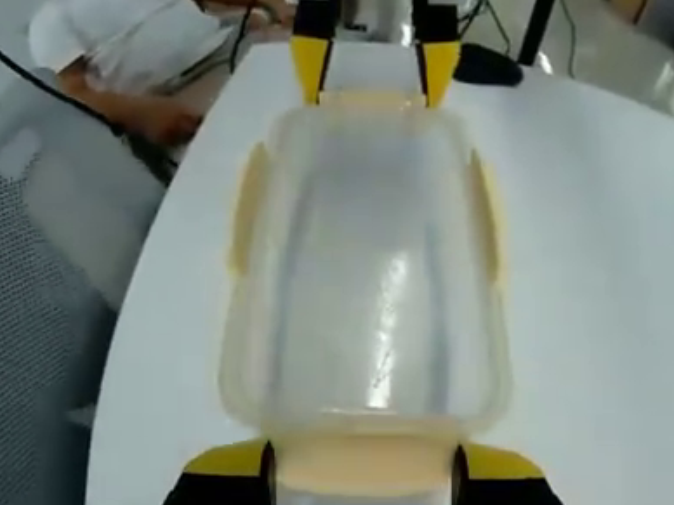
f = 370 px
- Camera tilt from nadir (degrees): 31
